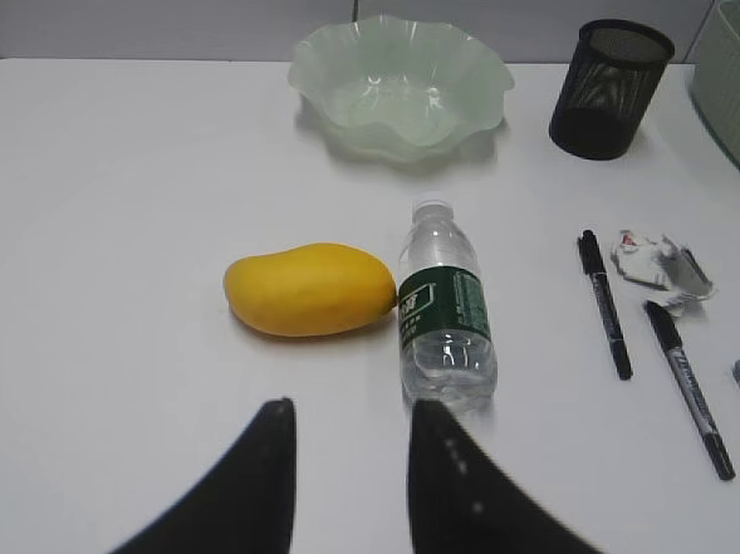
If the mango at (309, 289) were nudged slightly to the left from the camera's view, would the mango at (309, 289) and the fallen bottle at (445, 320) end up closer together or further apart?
further apart
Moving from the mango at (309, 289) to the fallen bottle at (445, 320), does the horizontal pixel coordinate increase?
yes
